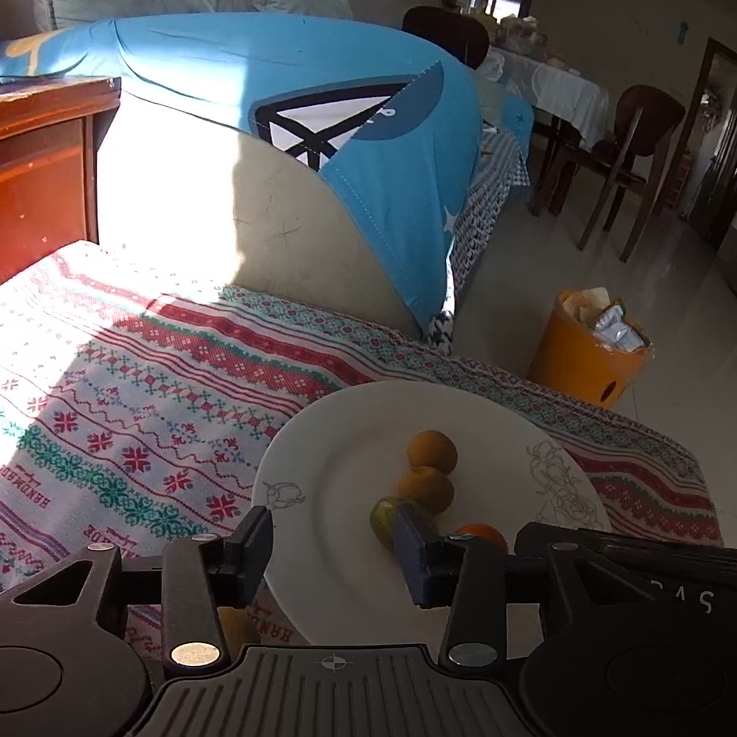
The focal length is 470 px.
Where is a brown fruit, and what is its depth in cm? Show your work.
Location: (431, 447)
Edges: (407, 445), (457, 456)
Apparent size = sqrt((457 - 407)^2 + (456 - 445)^2) = 51 px
Real size: about 2.9 cm
Depth = focal length * real size / apparent size = 470 * 2.9 / 51 = 26.7 cm
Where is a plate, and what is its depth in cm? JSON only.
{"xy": [336, 458], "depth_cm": 26.2}
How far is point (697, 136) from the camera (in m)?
3.135
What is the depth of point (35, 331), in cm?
29.3
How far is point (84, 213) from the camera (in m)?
0.372
